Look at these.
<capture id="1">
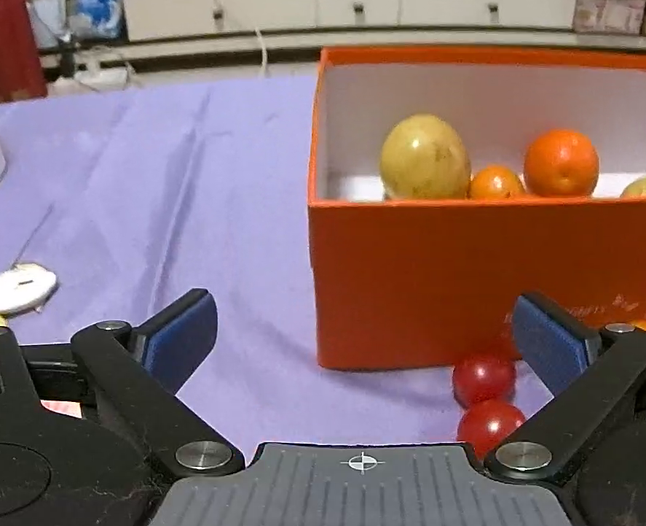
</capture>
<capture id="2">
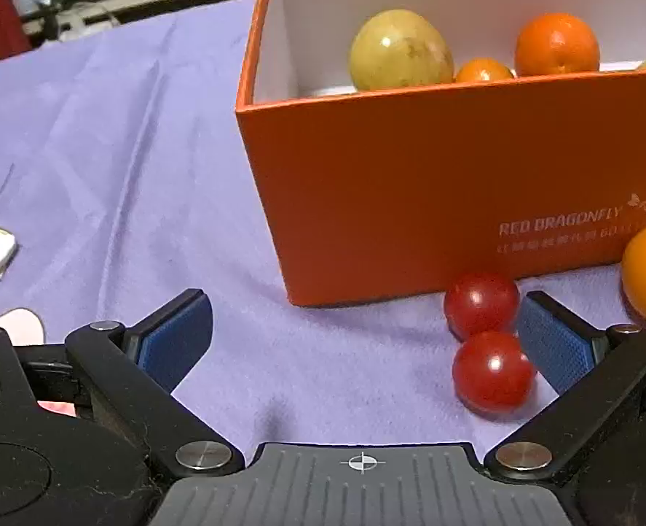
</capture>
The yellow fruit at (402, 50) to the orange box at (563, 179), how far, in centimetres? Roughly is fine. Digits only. 13
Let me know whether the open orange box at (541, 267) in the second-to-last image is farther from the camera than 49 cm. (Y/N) N
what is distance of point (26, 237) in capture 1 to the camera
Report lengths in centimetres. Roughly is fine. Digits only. 36
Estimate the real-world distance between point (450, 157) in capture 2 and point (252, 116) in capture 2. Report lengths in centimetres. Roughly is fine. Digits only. 7
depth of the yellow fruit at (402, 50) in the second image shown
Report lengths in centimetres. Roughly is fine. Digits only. 27
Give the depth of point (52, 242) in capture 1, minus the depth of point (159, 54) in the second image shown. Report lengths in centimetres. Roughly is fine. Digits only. -7
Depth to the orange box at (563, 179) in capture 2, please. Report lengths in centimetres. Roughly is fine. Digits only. 18
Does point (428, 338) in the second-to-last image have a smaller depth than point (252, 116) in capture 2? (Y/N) N
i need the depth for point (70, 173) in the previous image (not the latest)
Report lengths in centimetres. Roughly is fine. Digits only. 42
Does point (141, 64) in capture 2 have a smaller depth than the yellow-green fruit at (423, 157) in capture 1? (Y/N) N
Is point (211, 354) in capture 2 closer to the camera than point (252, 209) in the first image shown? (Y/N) Y
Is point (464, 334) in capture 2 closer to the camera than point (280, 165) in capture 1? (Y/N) Y
